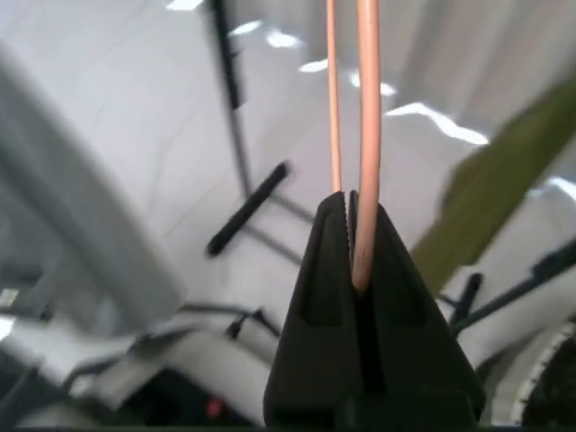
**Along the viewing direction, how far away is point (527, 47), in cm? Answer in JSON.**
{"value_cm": 106.3}

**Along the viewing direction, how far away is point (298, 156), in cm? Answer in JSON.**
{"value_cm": 137.8}

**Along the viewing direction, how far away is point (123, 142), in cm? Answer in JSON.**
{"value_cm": 140.5}

